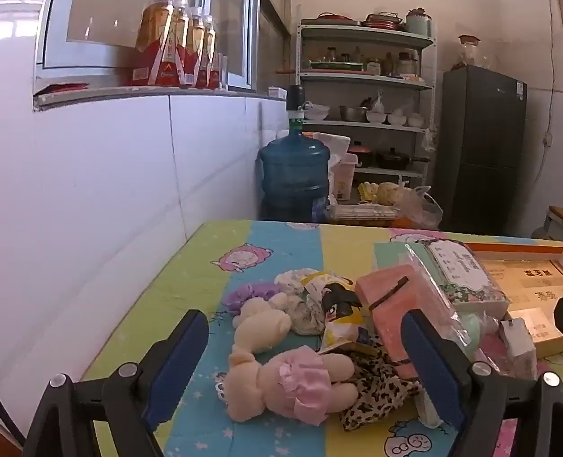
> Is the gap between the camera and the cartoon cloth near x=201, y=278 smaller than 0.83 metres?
Yes
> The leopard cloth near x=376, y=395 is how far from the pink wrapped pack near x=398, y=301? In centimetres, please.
7.7 centimetres
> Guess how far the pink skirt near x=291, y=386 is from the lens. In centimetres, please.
17.5 centimetres
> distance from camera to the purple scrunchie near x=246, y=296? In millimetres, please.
282 millimetres
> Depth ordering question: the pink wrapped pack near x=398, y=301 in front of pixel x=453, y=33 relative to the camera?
Yes
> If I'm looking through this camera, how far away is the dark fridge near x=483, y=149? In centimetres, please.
147.4 centimetres
